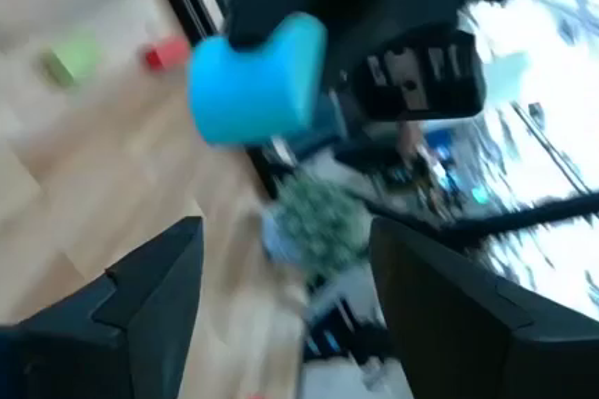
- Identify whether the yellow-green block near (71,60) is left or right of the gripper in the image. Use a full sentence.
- Compared with the jaws, the yellow-green block near (71,60) is off to the left.
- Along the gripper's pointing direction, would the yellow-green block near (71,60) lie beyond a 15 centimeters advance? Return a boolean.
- true
